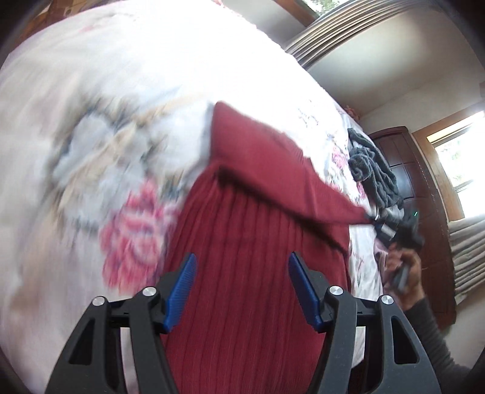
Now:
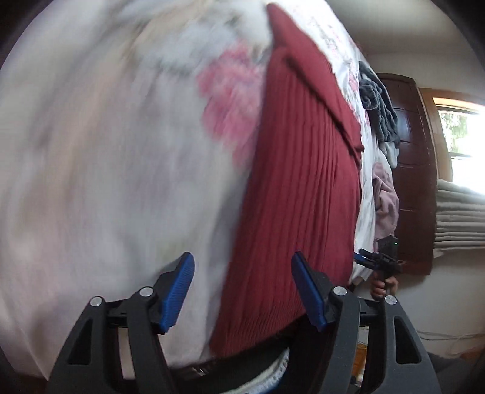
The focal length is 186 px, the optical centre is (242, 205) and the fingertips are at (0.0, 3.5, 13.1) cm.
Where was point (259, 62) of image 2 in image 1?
[176, 193]
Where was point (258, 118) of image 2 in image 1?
[159, 260]
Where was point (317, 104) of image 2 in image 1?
[268, 212]
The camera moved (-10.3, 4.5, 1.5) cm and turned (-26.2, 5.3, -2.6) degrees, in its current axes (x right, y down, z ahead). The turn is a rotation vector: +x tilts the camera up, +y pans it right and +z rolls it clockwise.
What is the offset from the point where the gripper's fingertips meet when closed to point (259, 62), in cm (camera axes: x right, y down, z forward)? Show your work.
Match in image 1: (176, 193)
Lens distortion: too large to triangulate
Depth ≈ 14.0 cm
Right of the camera ≈ 1.6 cm
Down from the camera ≈ -13.8 cm
Offset = (right, down, depth) − fingertips = (1.6, -13.8, 14.0) − (0.0, 3.5, 13.1) = (1.6, -17.3, 0.9) cm
Would the fingertips close on that exact spot? no
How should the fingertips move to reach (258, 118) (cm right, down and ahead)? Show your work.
Match in image 1: (159, 260)
Lens distortion: too large to triangulate
Depth ≈ 14.2 cm
Right of the camera ≈ 1.3 cm
Down from the camera ≈ -7.3 cm
Offset = (right, down, depth) − fingertips = (1.3, -7.3, 14.2) − (0.0, 3.5, 13.1) = (1.3, -10.8, 1.1) cm
Would the fingertips close on that exact spot? no
